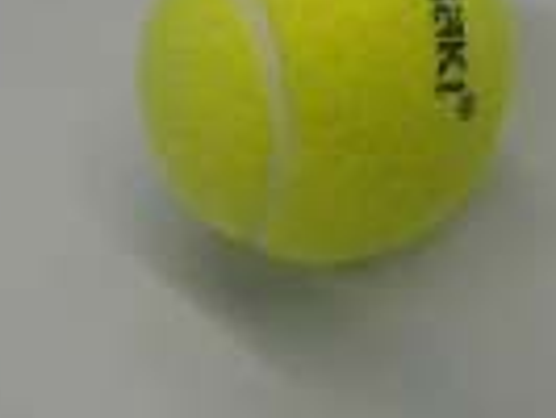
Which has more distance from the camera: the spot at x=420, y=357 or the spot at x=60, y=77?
the spot at x=60, y=77
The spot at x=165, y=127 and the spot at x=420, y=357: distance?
about 0.066 metres
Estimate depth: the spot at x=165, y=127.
about 0.158 metres
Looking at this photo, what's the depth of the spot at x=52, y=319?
about 0.194 metres
